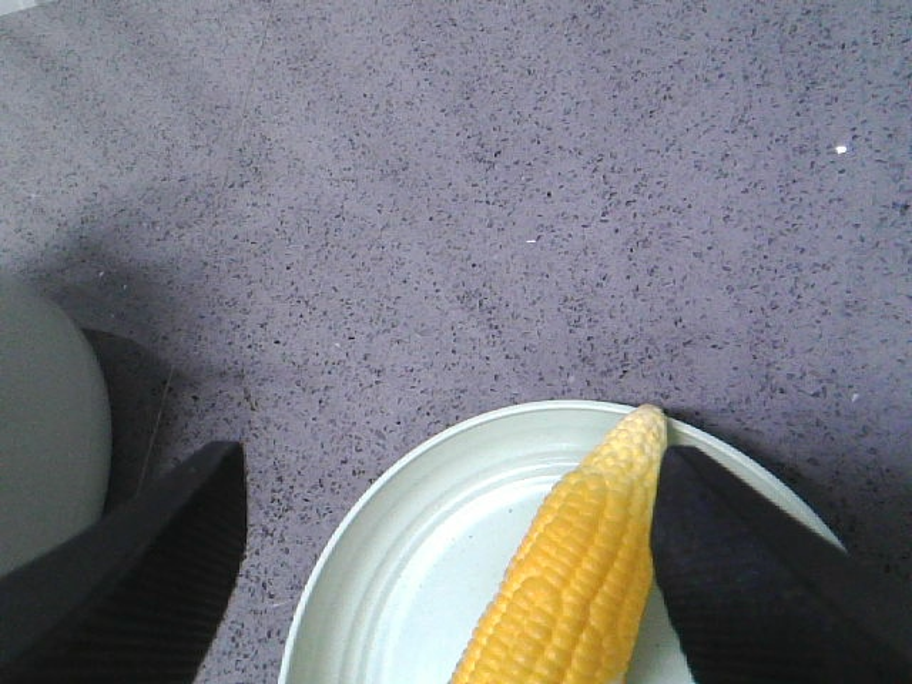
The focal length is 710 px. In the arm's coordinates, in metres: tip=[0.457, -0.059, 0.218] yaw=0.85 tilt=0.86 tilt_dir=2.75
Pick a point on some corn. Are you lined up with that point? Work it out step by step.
Corn: pixel (562, 619)
Going straight down, the gripper lands at: (576, 564)
Error right in the image ≈ -0.004 m
Error up in the image ≈ -0.015 m
Image right, in the arm's axes = (cos(yaw), sin(yaw)) = (cos(0.85), sin(0.85)) = (0.660, 0.751)
Image up, in the arm's axes = (-sin(yaw), cos(yaw)) = (-0.751, 0.660)
Move = error right · image right + error up · image up = -0.004 · (0.660, 0.751) + (-0.015) · (-0.751, 0.660) = (0.009, -0.013) m
New position = tip + move = (0.457, -0.059) + (0.009, -0.013) = (0.466, -0.072) m
Length of the move = √(0.009² + (-0.013)²) = 0.016 m
Lined up (within 0.02 m)? 0.016 < 0.02, so yes
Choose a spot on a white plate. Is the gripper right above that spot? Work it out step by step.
White plate: pixel (403, 580)
Going straight down, the gripper lands at: (576, 564)
Error right in the image ≈ -0.072 m
Error up in the image ≈ 0.000 m
Image right, in the arm's axes = (cos(yaw), sin(yaw)) = (cos(0.85), sin(0.85)) = (0.660, 0.751)
Image up, in the arm's axes = (-sin(yaw), cos(yaw)) = (-0.751, 0.660)
Move = error right · image right + error up · image up = -0.072 · (0.660, 0.751) + 0.000 · (-0.751, 0.660) = (-0.048, -0.054) m
New position = tip + move = (0.457, -0.059) + (-0.048, -0.054) = (0.409, -0.113) m
Length of the move = √((-0.048)² + (-0.054)²) = 0.072 m
Lined up (within 0.02 m)? 0.072 ≥ 0.02, so no
